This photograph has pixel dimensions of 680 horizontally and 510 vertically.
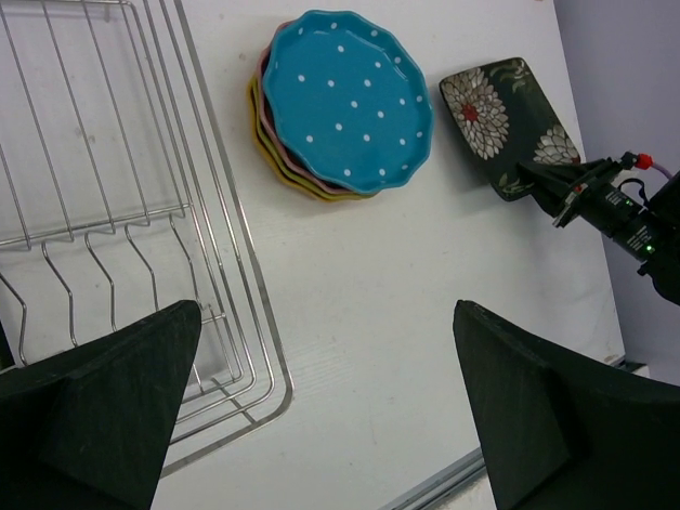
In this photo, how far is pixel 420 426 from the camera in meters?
0.526

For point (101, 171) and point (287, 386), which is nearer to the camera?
point (101, 171)

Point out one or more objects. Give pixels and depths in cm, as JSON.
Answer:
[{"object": "squarish black flowered plate", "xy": [496, 118], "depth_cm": 60.0}, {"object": "rack", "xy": [259, 295], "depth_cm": 44.0}]

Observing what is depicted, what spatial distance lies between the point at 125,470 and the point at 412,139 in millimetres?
437

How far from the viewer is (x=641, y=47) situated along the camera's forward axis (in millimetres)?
718

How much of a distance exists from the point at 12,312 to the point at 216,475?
0.229 m

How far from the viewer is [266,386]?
0.435 metres

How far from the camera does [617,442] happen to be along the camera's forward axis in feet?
0.199

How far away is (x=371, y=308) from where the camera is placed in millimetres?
507

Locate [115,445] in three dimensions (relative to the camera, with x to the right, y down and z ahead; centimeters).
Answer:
(-5.1, 4.4, 9.5)

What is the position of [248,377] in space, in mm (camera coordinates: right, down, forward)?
(-92, 124, 426)

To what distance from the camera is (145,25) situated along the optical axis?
408 millimetres

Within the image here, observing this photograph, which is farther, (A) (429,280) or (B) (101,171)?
(A) (429,280)

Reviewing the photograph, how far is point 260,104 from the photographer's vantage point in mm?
403

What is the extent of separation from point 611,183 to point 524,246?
154 millimetres

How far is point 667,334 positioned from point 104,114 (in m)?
0.931

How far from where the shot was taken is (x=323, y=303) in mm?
476

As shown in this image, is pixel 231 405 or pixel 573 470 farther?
pixel 231 405
